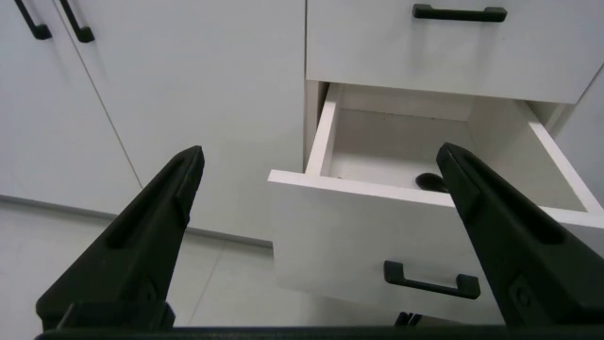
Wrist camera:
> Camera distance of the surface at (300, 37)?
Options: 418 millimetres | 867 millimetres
418 millimetres
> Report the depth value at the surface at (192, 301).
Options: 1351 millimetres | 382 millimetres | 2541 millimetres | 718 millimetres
718 millimetres
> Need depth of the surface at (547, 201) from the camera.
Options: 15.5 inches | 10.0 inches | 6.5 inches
15.5 inches
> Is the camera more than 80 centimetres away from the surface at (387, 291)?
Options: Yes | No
No
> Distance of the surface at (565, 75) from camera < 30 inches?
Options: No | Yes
Yes
